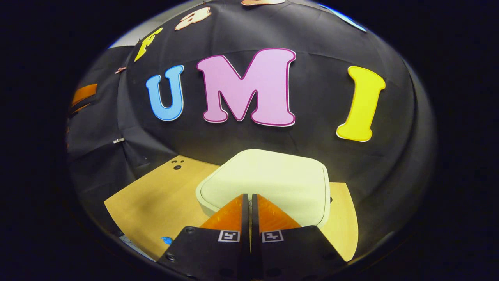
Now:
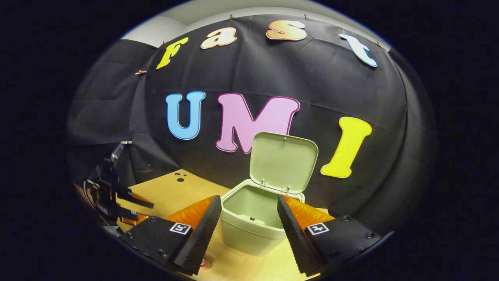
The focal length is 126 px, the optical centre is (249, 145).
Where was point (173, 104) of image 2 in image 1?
[153, 87]
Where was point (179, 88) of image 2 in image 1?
[157, 70]
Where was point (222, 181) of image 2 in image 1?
[221, 160]
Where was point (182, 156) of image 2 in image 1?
[175, 141]
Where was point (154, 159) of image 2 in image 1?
[149, 151]
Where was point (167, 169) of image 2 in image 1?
[164, 159]
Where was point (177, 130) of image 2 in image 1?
[162, 112]
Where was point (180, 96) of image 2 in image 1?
[159, 76]
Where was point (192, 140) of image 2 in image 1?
[179, 119]
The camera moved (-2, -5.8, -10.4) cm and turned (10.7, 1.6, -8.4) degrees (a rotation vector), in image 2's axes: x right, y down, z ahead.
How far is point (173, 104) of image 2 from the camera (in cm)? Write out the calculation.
Same point in image 1: (153, 87)
Lens distortion: too large to triangulate
Depth by eye ≈ 59.7 cm
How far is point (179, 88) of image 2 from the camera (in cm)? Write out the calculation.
Same point in image 1: (157, 70)
Lens distortion: too large to triangulate
Depth by eye ≈ 55.8 cm
